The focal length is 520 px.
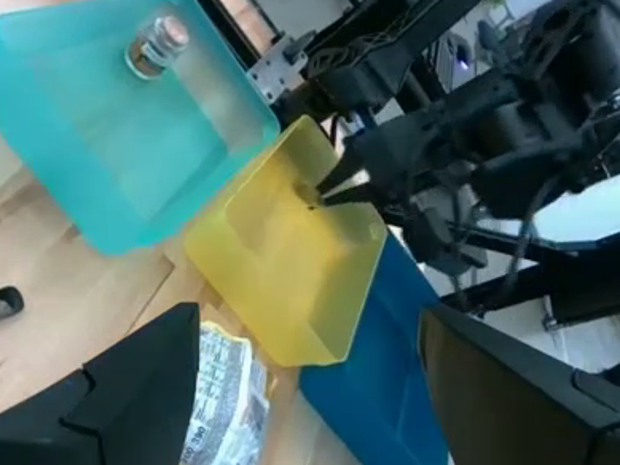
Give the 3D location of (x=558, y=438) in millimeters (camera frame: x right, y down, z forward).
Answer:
(31, 26, 67)

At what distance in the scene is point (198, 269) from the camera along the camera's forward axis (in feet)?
1.54

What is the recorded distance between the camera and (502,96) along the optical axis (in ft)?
1.32

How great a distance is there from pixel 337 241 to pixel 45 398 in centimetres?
62.4

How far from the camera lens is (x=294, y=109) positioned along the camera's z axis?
2.111 feet

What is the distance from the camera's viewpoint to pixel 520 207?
389mm

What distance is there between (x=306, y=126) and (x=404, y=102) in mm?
538

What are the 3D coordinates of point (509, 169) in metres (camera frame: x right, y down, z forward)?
(0.138, -0.044, 0.372)

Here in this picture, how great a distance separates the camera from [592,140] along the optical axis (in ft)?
1.25

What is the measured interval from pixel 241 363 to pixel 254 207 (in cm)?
21.1

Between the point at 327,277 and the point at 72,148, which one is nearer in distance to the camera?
the point at 72,148

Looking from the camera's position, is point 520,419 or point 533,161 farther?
point 533,161

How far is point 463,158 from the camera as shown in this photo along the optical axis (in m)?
0.43

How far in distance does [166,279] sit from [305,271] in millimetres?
209

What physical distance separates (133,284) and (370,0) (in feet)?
2.32

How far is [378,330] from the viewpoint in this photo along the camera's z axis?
2.237 feet

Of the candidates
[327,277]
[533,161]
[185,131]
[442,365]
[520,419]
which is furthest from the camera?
[327,277]

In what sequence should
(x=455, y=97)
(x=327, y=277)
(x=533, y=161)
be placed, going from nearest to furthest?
1. (x=533, y=161)
2. (x=455, y=97)
3. (x=327, y=277)

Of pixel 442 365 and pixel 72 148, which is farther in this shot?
pixel 72 148

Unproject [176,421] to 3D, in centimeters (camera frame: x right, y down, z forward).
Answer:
(-2.3, 3.2, 8.5)

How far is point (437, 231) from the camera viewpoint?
0.45 metres

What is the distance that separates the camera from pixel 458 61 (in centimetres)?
137.1

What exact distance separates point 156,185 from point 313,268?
0.23 m
